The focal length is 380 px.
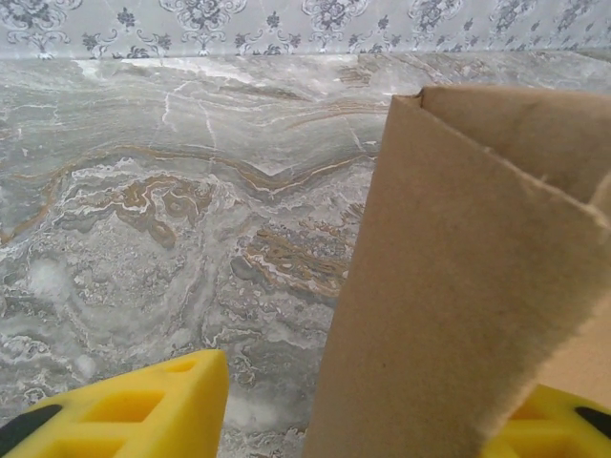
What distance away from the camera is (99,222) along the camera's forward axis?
19.9 cm

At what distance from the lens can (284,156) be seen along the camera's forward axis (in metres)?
0.26

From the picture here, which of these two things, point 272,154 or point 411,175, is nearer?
point 411,175

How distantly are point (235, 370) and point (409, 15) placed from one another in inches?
14.43

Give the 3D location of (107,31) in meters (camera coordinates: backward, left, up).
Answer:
(-0.274, 0.150, 0.147)

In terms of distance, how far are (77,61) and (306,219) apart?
0.20 metres

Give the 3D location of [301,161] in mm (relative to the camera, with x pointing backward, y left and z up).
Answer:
(-259, 6, 47)

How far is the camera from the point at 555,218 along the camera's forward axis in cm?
3.9

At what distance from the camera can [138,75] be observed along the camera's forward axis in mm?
264

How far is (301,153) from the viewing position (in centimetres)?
26.3

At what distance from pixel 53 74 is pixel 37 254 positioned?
13.6cm

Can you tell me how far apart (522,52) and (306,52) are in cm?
27.6

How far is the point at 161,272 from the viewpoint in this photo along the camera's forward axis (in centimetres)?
19.3

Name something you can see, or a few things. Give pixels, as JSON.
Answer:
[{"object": "paper box", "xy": [449, 286]}]

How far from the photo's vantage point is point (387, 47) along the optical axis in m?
0.40

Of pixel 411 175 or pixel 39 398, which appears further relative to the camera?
pixel 39 398

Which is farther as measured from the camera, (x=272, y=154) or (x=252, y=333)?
(x=272, y=154)

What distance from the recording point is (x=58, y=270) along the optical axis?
0.18 meters
